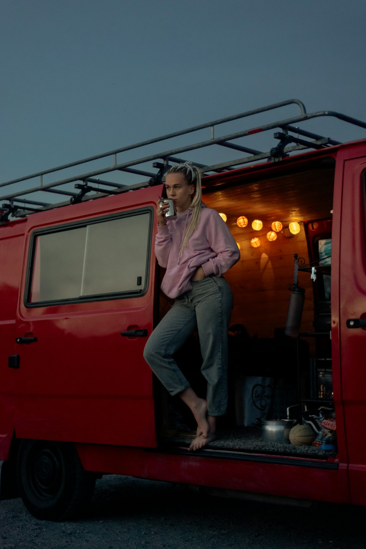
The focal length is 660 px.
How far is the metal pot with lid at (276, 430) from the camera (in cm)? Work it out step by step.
Endpoints: (261, 421), (296, 421)
Real size ~ 23.9 cm
Apparent size = 296 - 261 = 35 px
Depth = focal length * real size / apparent size = 660 * 23.9 / 35 = 450.7 cm
